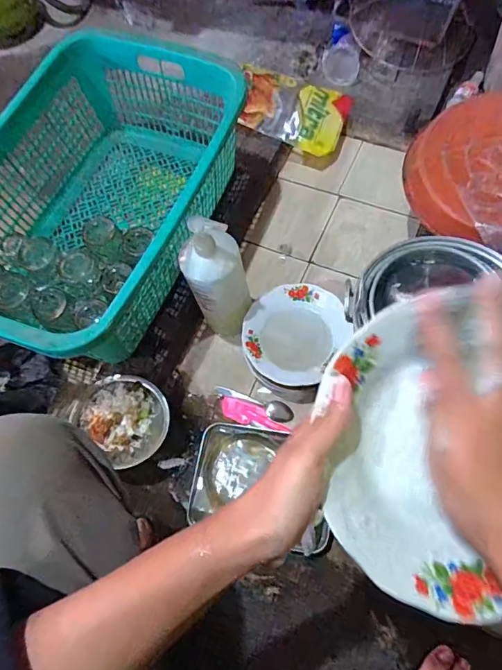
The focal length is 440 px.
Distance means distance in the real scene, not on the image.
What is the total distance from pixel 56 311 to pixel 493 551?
68.2 cm

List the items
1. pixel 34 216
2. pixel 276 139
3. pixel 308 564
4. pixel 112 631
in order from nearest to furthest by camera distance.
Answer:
pixel 112 631 < pixel 308 564 < pixel 34 216 < pixel 276 139

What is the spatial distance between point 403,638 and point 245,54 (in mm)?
1343

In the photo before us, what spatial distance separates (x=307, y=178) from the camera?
107.8 centimetres

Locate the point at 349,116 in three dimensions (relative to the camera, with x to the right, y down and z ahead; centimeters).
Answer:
(24.7, -54.5, 110.2)

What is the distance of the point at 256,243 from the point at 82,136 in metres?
0.448

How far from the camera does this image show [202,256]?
0.722 m

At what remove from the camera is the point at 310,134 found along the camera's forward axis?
1.039 m

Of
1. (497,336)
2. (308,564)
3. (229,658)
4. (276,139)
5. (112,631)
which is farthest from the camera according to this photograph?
(276,139)

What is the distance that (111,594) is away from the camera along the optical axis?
273 mm

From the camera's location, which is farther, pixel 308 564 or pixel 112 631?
pixel 308 564

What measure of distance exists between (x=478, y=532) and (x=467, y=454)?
48 millimetres

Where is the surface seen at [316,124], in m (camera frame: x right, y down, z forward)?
(0.154, -0.495, 1.039)

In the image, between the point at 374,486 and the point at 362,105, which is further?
the point at 362,105

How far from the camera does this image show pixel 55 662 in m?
0.252

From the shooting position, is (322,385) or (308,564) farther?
(308,564)

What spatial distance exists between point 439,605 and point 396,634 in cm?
46.4

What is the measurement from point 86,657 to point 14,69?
5.193 ft

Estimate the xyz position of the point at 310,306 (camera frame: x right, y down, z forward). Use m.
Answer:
(0.120, -0.056, 0.882)

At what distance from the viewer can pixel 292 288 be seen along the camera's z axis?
2.884 feet

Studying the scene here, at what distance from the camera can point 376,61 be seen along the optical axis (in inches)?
43.69

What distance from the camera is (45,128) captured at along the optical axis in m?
0.892

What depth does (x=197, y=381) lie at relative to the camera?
2.995 feet
